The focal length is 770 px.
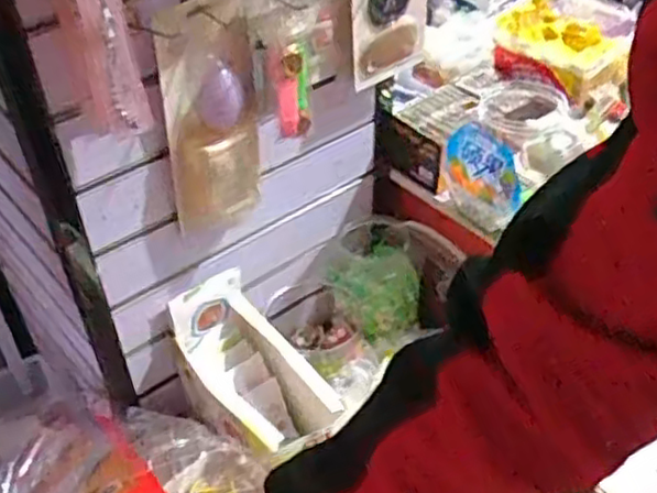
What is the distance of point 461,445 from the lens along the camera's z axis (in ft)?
1.195

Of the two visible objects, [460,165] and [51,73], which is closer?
[51,73]

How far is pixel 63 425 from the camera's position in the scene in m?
0.939

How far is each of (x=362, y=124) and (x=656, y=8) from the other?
0.755 m

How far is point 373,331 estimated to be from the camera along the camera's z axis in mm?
1114

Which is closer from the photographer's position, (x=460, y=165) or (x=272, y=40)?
(x=272, y=40)

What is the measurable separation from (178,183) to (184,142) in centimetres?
4.8

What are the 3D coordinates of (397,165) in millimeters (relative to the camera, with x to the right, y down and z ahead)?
(91, -106, 1052)

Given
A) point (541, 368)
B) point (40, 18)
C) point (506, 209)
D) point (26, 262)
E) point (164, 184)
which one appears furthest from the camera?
point (26, 262)

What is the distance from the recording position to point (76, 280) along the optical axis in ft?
3.162

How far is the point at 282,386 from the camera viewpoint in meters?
1.005

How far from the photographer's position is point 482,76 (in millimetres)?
1102

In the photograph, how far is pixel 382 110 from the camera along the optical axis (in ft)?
3.428

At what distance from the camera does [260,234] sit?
3.251ft

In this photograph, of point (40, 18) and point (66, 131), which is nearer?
point (40, 18)

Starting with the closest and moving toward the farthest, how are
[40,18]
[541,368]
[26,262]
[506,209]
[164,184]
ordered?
[541,368] < [40,18] < [164,184] < [506,209] < [26,262]

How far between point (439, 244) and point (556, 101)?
235mm

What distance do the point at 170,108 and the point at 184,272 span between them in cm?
22.2

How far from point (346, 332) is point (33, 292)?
18.09 inches

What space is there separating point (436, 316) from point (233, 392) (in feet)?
1.119

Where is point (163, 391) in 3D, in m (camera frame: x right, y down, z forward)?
(-0.221, 0.194, 1.008)

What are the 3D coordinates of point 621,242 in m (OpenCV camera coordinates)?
(0.114, -0.001, 0.308)

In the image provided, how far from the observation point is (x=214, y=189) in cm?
86.7
